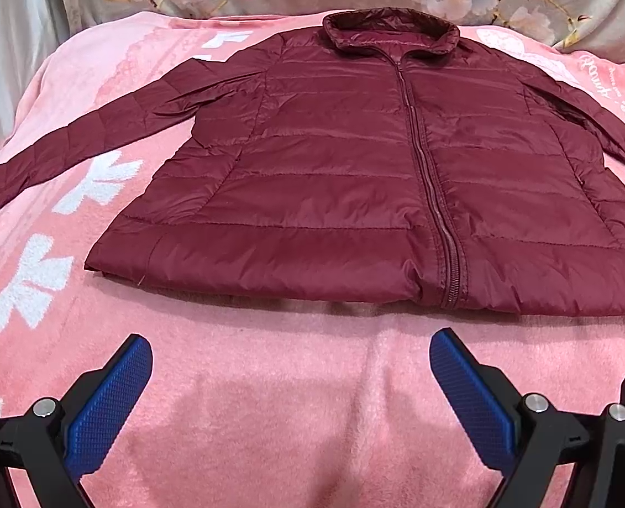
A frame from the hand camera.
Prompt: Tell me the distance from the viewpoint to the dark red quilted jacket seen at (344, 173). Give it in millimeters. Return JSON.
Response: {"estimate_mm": 268}

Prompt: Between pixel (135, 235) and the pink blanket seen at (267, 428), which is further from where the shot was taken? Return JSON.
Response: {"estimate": "pixel (135, 235)"}

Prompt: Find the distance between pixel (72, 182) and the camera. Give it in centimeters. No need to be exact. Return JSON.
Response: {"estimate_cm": 33}

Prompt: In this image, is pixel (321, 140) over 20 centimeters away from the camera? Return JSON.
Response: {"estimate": true}

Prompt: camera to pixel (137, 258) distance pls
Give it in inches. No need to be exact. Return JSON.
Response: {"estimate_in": 8}

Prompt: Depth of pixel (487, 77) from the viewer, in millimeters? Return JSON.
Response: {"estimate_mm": 409}

